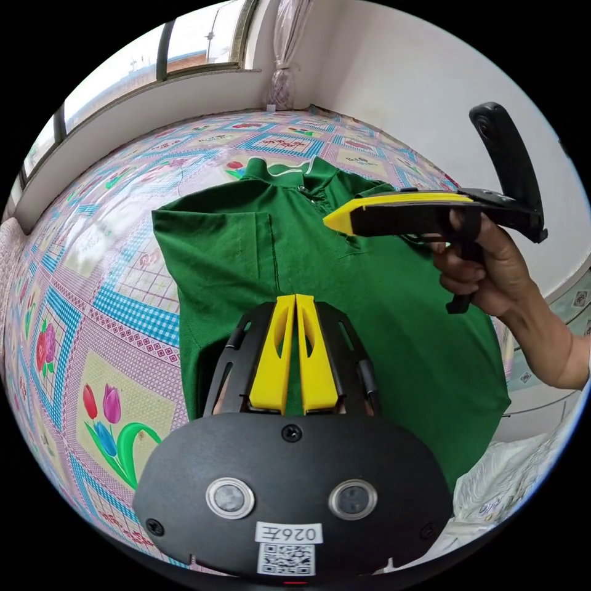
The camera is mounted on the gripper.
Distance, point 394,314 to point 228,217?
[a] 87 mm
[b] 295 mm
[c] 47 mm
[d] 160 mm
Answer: [b] 295 mm
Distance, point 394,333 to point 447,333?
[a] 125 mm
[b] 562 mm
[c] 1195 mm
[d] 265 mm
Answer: [a] 125 mm
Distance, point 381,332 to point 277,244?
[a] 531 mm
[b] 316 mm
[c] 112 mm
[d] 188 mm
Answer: [d] 188 mm
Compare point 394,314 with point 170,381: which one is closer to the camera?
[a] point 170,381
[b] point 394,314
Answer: [a] point 170,381
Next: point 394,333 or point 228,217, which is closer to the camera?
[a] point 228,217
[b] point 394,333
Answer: [b] point 394,333
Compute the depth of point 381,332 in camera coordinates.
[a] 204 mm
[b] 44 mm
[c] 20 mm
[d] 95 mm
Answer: [a] 204 mm
